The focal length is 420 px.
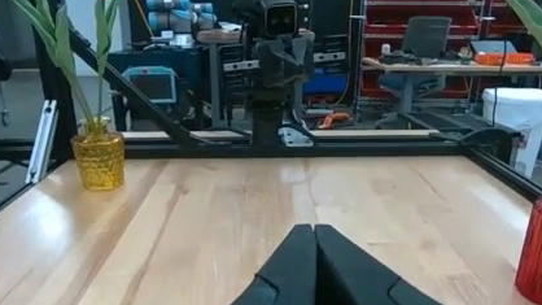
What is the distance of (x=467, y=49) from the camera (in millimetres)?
3374

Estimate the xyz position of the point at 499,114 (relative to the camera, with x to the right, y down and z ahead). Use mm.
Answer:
(1487, -242, 2703)

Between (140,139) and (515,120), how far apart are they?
266.8cm

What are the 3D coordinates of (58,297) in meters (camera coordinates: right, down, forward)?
(-0.194, 0.133, 0.379)

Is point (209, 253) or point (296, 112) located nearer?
point (209, 253)

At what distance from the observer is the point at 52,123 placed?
0.710 m

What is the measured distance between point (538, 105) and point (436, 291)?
284.4 cm

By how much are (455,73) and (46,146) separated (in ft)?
9.954

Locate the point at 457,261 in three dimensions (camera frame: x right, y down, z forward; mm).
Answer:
(196, 115, 433)

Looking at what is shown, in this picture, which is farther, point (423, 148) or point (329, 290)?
point (423, 148)

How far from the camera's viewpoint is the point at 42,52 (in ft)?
2.309

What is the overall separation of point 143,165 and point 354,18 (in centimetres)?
393.3

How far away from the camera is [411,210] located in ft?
1.803

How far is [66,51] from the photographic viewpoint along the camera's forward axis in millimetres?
532

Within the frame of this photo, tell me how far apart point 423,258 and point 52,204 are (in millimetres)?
485

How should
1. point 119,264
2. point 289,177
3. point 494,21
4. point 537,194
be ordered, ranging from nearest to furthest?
point 119,264 < point 537,194 < point 289,177 < point 494,21

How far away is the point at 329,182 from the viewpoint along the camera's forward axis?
25.53 inches

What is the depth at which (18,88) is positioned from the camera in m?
5.101

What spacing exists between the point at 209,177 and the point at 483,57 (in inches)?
122.27

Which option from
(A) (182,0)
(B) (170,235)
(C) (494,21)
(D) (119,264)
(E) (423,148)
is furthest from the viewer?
(C) (494,21)

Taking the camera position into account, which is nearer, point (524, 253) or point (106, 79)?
point (524, 253)

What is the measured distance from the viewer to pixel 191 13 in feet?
9.244

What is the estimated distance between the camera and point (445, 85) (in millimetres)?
3789
